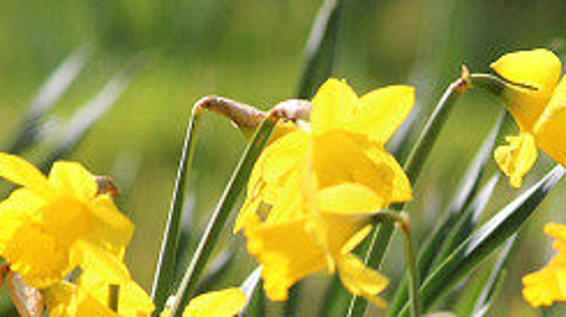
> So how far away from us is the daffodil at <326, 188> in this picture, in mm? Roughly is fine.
approx. 878 mm
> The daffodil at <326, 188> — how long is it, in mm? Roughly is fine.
approx. 77 mm
